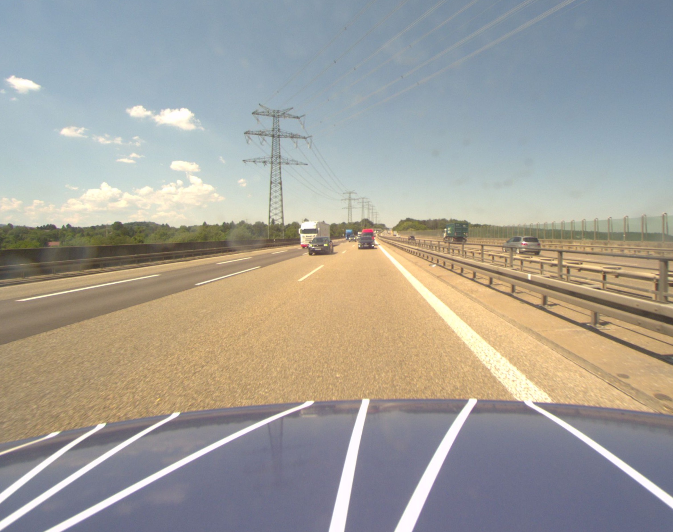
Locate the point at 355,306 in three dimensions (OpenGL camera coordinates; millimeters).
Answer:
(499, -948, -7698)

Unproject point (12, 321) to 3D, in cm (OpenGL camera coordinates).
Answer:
(-724, -120, -802)

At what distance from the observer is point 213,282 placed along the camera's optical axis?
13.1 meters

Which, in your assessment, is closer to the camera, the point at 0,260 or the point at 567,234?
the point at 0,260

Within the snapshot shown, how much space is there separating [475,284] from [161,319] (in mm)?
8351

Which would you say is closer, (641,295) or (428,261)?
(641,295)

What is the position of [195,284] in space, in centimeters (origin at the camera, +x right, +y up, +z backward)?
(-542, -67, -1302)

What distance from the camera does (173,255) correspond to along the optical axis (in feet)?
82.1

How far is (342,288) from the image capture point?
10331 millimetres

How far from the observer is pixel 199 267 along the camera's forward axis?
20289mm

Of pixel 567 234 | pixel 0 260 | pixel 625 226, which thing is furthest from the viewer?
pixel 567 234

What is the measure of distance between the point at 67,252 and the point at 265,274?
36.8 ft

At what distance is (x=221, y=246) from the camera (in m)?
35.1

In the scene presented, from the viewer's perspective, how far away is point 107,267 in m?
20.7

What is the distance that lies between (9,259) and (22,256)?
55 centimetres

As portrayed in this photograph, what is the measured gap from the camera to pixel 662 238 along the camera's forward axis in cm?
2396

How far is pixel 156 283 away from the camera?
13730 mm

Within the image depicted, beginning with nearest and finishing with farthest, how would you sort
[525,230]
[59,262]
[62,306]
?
1. [62,306]
2. [59,262]
3. [525,230]

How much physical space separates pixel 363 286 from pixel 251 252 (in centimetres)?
2781

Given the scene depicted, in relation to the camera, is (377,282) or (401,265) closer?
(377,282)

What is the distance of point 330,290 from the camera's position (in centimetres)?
1006

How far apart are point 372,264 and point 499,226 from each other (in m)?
50.0

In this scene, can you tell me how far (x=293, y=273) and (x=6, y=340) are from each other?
9.57 m
